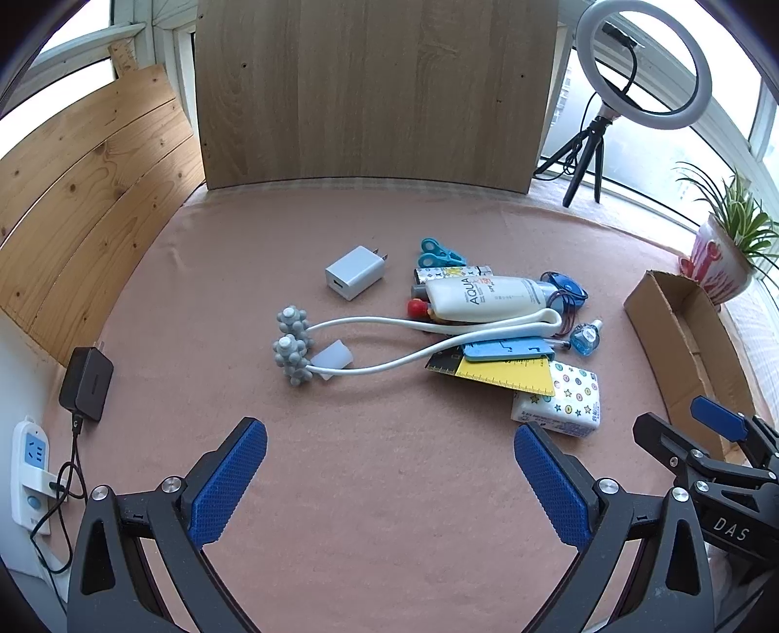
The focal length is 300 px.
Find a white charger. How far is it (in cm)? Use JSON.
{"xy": [356, 270], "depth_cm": 25.8}
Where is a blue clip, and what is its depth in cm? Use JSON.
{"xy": [437, 254], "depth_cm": 29.7}
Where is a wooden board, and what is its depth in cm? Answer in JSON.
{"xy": [365, 92], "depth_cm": 32.2}
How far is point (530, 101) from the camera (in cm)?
32.8
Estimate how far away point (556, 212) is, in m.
0.40
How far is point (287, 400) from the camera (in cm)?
20.8
